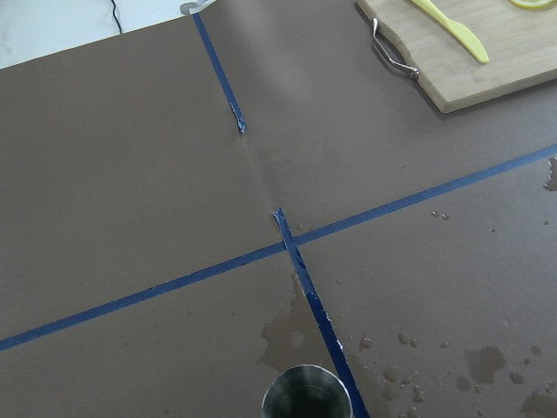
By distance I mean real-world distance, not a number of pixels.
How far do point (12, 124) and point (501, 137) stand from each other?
1.860ft

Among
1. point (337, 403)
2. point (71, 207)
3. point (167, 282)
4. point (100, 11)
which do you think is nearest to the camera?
point (337, 403)

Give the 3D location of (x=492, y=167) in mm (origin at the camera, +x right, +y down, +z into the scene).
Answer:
(216, -42, 439)

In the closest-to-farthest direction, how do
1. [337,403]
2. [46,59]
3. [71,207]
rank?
[337,403] < [71,207] < [46,59]

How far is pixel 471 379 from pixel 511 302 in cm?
7.6

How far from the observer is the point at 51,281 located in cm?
41.7

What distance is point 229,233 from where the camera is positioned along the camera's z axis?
427 millimetres

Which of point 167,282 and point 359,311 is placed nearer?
point 359,311

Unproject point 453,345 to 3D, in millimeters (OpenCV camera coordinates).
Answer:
(141, 110, 352)

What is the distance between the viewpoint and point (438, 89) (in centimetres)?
48.1

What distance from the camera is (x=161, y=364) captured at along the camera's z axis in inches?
14.40

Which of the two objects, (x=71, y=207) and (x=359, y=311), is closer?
(x=359, y=311)

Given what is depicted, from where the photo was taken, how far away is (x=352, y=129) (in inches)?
19.01

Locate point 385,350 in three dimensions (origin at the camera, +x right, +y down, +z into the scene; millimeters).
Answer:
(87, 115, 355)

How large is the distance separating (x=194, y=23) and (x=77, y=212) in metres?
0.321

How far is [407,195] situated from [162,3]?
2.125 ft

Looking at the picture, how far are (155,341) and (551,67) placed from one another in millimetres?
504

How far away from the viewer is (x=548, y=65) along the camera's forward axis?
0.486 m

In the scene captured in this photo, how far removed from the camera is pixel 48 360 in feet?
1.235

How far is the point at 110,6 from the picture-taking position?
2.756 ft

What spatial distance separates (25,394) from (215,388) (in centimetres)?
16.0

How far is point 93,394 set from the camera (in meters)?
0.358

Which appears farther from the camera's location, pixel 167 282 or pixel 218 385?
pixel 167 282
